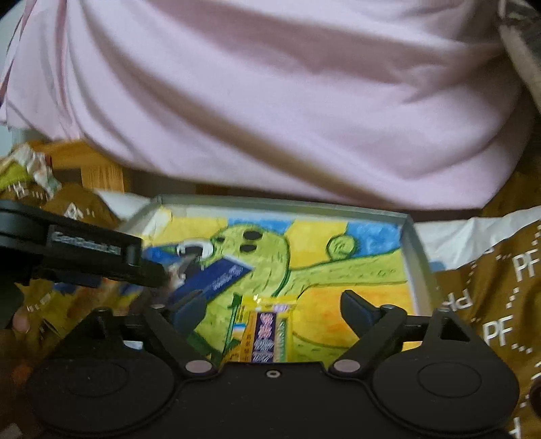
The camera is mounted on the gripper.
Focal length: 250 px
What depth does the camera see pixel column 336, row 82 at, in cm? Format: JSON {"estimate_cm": 29.2}
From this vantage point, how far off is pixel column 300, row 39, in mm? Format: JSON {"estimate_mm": 261}
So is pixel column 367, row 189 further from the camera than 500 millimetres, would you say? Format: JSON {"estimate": false}
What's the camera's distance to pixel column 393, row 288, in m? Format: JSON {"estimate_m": 0.223}
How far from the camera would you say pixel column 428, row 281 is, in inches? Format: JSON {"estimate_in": 7.6}
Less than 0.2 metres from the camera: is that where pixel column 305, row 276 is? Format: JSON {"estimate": false}
